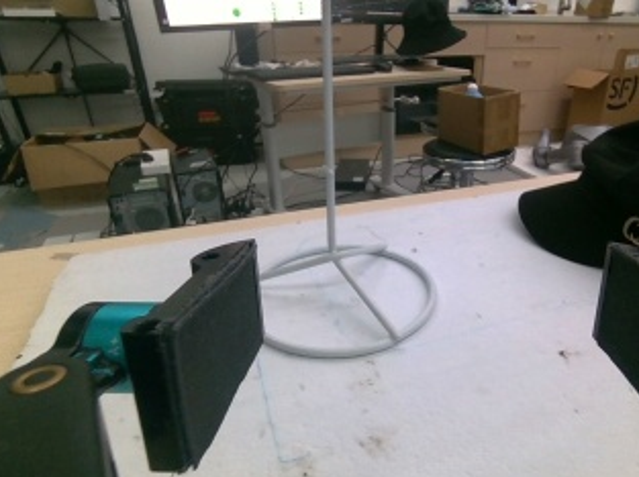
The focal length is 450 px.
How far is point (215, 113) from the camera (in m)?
2.487
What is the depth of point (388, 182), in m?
2.174
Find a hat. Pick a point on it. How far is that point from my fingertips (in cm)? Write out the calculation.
Where the fingertips would meet: pixel (423, 274), depth ≈ 11.4 cm
Hat: pixel (431, 35), depth ≈ 158.6 cm
Ahead = object depth - fingertip depth = 158.6 - 11.4 = 147.2 cm
Right of the fingertips ≈ 15.4 cm
Down from the fingertips ≈ -76.0 cm
Straight-line distance = sqrt(ahead^2 + right^2 + down^2) = sqrt(147.2^2 + 15.4^2 + (-76.0)^2) = 166.4 cm
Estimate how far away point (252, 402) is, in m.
0.231
